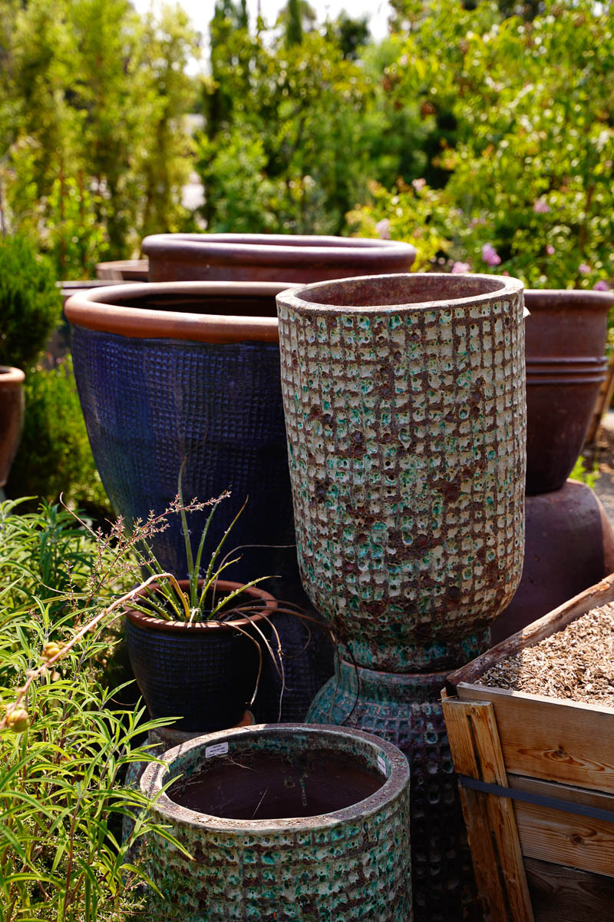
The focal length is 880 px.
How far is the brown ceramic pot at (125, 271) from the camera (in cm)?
483.2
